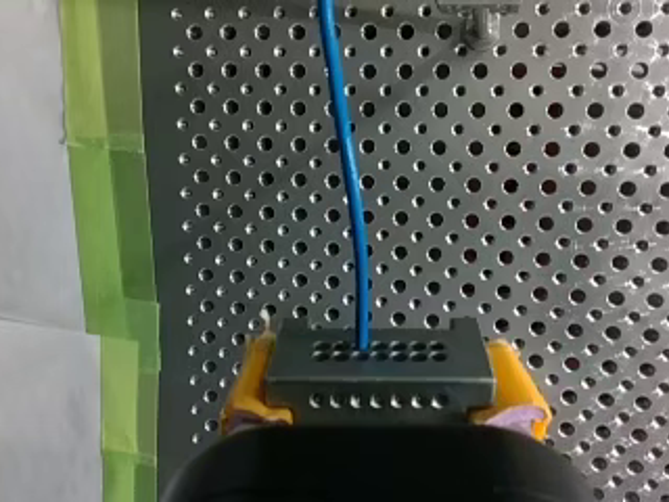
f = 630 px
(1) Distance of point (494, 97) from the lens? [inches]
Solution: 13.2 in.
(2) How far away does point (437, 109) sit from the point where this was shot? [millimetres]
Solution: 347 mm.
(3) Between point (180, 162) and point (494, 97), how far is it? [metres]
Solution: 0.186 m.
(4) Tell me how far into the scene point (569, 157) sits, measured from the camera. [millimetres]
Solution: 333 mm.
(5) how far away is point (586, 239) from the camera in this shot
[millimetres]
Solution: 338 mm.
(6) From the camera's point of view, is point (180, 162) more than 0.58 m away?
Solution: No.
